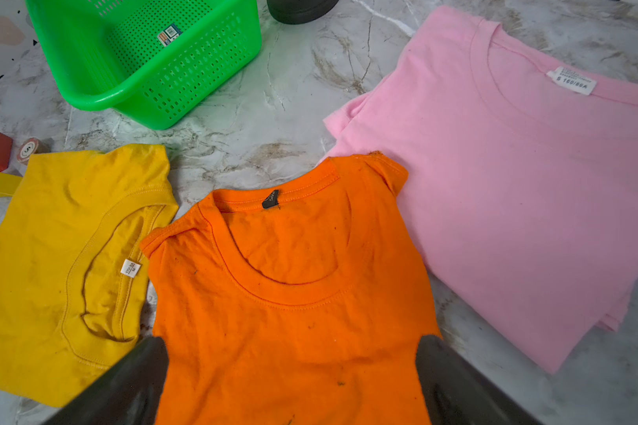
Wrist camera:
**Question:** Relative to the gripper, is the pink t-shirt at column 538, row 195 on the left? Answer yes or no.
**Answer:** no

**Question:** find the forward offset of the pink t-shirt at column 538, row 195 from the fingertips along the gripper's axis
I need it in inches.
**Answer:** 5.6 in

**Question:** How much more must the gripper move forward for its fingers to be level with the orange t-shirt at column 297, row 306? I need it in inches.
**Answer:** 4.0 in

